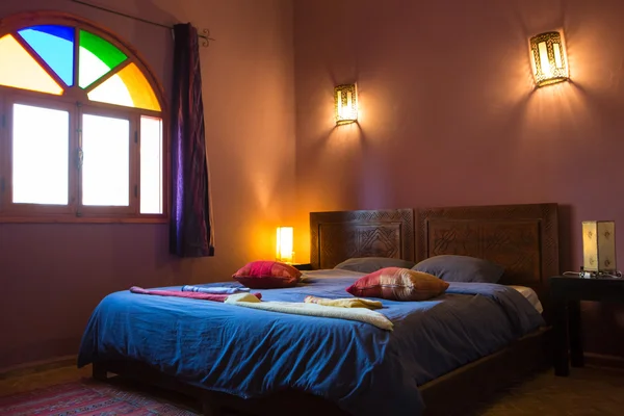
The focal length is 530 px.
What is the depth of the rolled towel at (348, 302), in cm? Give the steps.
Endpoints: (304, 299), (382, 304)
Actual size ≈ 36.4 cm
Size in pixels = √((382 - 304)² + (304 - 299)²) = 78 px
Depth = focal length · actual size / size in pixels = 530 · 36.4 / 78 = 247.3 cm
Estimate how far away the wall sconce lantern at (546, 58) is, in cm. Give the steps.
Endpoints: (544, 32), (552, 84)
Actual size ≈ 36.8 cm
Size in pixels = √((552 - 544)² + (84 - 32)²) = 53 px
Depth = focal length · actual size / size in pixels = 530 · 36.8 / 53 = 368.0 cm
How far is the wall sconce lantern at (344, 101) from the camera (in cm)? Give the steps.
Endpoints: (345, 84), (346, 124)
Actual size ≈ 37.5 cm
Size in pixels = √((346 - 345)² + (124 - 84)²) = 40 px
Depth = focal length · actual size / size in pixels = 530 · 37.5 / 40 = 496.9 cm
